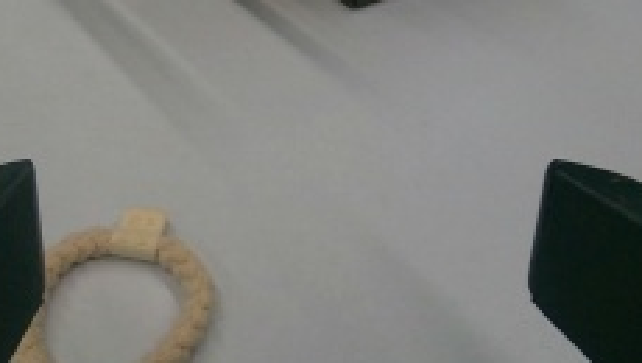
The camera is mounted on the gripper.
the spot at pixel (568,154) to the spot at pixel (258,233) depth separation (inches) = 1.9
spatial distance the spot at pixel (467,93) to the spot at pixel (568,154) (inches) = 1.8
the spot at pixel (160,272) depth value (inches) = 6.9
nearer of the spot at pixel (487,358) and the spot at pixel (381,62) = spot at pixel (487,358)
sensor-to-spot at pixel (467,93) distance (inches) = 10.1
